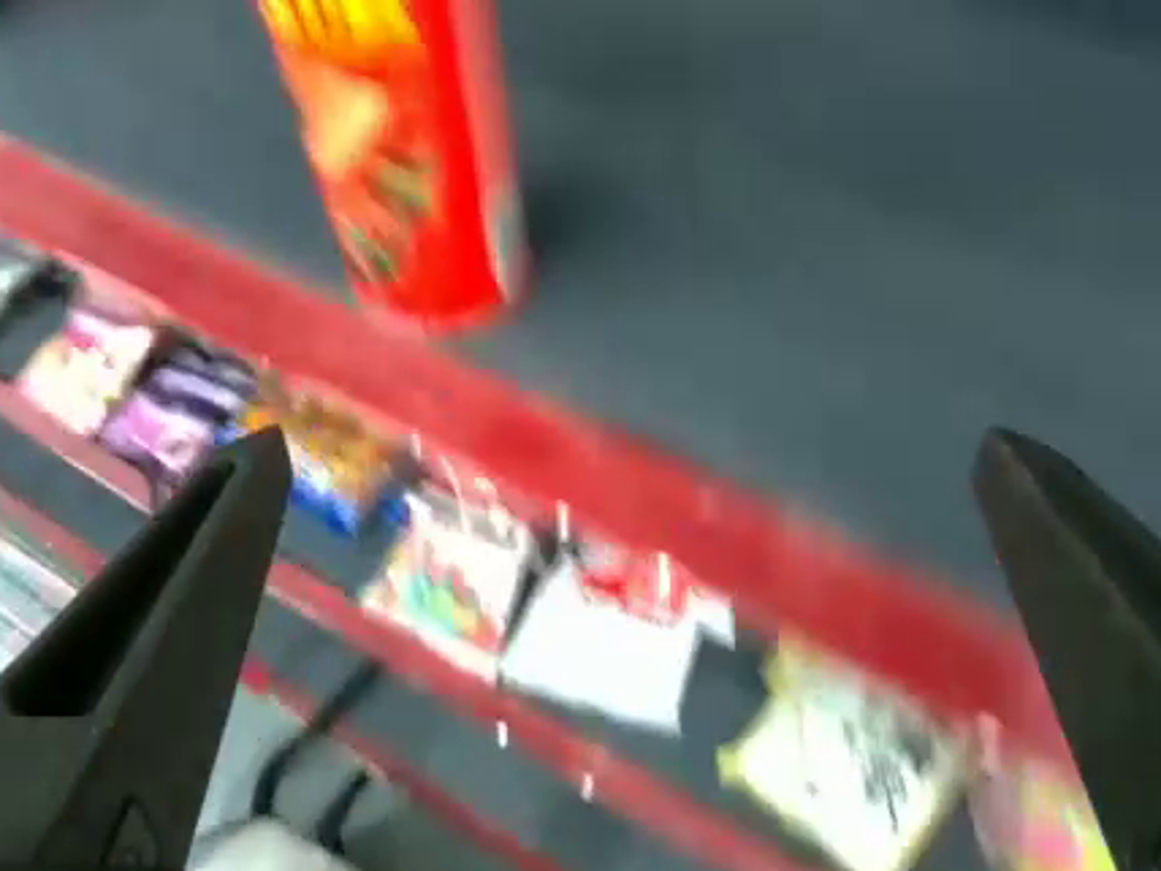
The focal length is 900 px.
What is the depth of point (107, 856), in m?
0.076
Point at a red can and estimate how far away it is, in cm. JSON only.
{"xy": [389, 63], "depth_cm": 22.8}
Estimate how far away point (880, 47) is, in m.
0.400
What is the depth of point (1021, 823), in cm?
56.3
